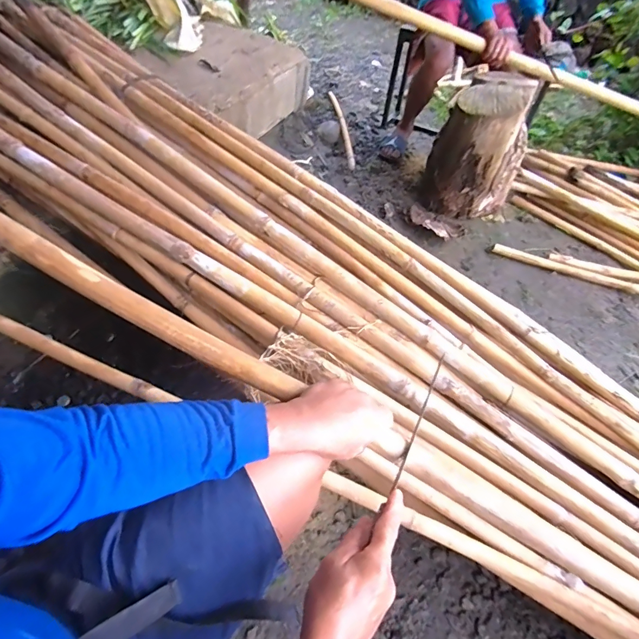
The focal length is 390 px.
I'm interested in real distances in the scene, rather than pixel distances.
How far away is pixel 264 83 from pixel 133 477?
1.499 m

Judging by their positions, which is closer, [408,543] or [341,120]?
[408,543]

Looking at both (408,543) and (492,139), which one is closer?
(408,543)

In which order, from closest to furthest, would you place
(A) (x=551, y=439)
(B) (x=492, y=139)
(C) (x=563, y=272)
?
(A) (x=551, y=439) < (B) (x=492, y=139) < (C) (x=563, y=272)

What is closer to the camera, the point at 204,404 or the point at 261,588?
the point at 204,404

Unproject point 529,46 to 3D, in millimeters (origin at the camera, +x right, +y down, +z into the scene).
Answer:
(768, -996, 1430)

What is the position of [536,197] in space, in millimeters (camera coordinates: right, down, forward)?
(880, -494, 1588)

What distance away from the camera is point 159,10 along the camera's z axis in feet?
4.693

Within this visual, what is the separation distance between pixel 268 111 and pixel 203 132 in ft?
2.449

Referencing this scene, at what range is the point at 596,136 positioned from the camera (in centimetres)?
189.7

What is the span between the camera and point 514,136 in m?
1.252

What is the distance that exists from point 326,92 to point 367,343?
1.991 meters

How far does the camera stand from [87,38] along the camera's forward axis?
1.032 metres

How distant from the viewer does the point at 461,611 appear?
73.2 cm

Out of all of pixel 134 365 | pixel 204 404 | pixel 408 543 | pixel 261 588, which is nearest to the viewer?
pixel 204 404

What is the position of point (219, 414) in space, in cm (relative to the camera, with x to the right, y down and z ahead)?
(-10.3, 9.8, 40.1)

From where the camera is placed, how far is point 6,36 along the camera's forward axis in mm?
1001

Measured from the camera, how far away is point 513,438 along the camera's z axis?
694 millimetres

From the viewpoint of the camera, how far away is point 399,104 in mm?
1953

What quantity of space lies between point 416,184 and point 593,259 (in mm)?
720

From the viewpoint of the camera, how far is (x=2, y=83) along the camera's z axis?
34.38 inches

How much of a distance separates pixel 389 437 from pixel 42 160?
834 mm

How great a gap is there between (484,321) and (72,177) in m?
0.885
